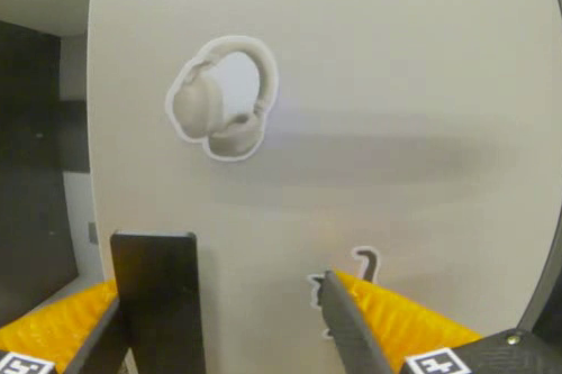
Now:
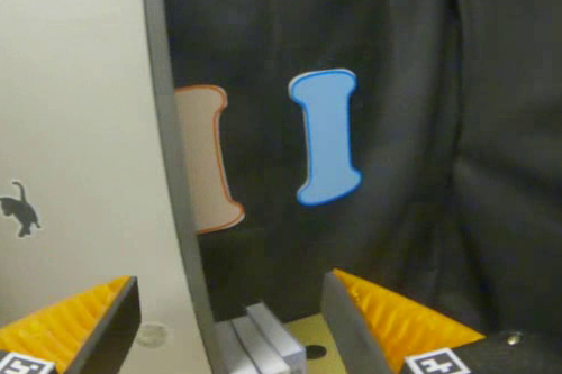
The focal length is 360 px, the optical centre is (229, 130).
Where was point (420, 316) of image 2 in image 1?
on the gripper
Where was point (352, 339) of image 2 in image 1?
on the gripper
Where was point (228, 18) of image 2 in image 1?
hidden
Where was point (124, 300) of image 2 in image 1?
on the gripper
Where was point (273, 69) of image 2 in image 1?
hidden
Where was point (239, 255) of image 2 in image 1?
hidden
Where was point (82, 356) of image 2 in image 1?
on the gripper
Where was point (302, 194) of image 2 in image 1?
hidden
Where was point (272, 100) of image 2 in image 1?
hidden
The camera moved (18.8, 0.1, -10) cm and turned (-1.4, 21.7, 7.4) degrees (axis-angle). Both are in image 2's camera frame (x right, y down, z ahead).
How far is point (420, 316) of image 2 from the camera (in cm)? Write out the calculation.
In image 1: it moves with the camera, so can't triangulate
Depth by eye ≈ 9.6 cm
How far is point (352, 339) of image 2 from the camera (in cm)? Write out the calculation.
In image 1: it moves with the camera, so can't triangulate
Depth by eye ≈ 10.0 cm
